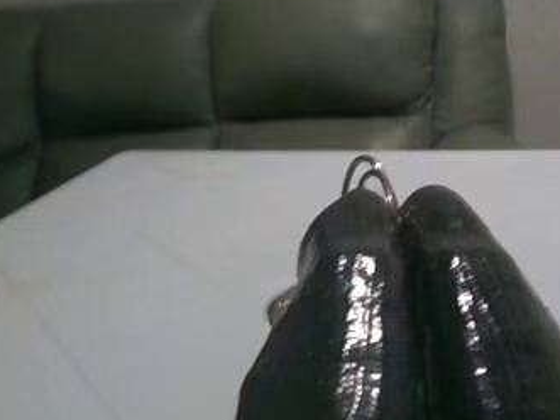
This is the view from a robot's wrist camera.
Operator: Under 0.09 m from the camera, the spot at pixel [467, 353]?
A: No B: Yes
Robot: B
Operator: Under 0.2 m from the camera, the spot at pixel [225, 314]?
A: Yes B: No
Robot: B
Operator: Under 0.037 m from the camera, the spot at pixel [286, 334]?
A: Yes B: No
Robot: B
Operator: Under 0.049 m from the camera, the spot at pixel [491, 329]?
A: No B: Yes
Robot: A
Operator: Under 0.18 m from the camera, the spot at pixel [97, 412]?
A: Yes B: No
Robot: B
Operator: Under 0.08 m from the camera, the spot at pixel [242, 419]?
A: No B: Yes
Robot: B
